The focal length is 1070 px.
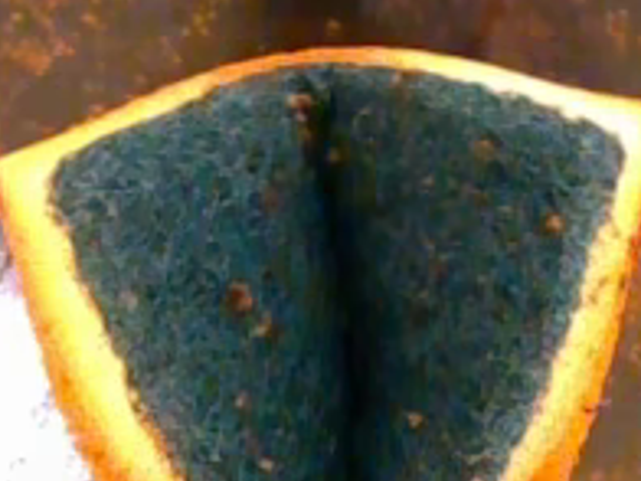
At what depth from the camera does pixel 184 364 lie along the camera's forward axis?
8.5cm

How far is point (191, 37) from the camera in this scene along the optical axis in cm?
16.8

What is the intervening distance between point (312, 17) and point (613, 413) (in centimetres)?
8.6

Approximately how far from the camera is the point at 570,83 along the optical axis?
6.82 inches

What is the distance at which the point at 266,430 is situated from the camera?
83 mm

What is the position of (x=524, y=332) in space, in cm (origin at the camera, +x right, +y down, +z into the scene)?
(1.6, 0.7, 8.4)

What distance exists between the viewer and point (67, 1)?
0.543 ft

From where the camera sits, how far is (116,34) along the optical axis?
0.167 m

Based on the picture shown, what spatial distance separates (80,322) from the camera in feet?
0.289

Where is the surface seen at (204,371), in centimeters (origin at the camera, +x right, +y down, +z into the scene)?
(-0.9, 1.0, 8.4)

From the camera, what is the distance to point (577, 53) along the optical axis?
172 mm

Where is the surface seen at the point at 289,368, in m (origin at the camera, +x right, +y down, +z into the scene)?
(-0.002, 0.010, 0.085)

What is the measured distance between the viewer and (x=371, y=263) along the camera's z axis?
90mm
